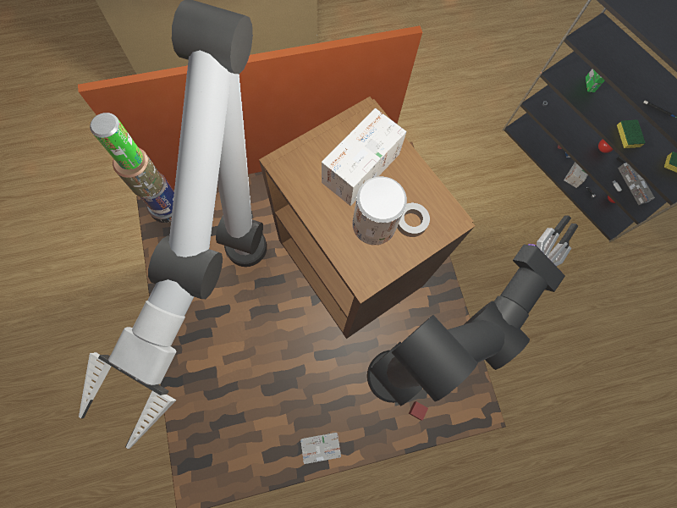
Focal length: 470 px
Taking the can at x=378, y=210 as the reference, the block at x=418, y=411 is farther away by 16 inches.
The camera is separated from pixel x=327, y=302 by 46 inches.
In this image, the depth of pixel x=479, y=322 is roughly 35 inches.
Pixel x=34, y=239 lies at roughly 82 inches from the camera.
